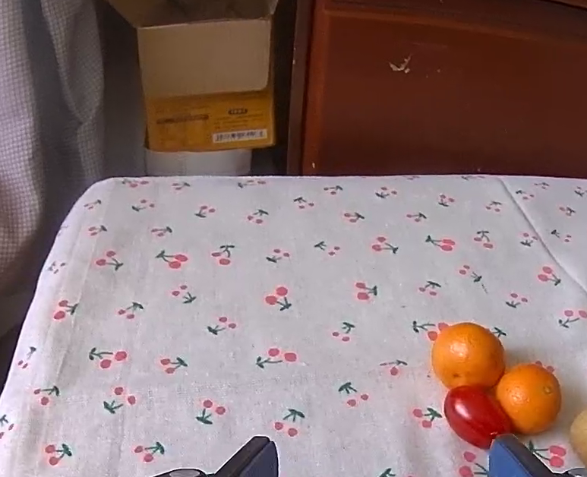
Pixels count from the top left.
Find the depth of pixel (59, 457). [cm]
20.3

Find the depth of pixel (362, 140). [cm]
41.7

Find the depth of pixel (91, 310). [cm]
27.4

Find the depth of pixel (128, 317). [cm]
27.2

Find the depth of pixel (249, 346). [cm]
25.9

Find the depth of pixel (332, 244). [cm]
32.7

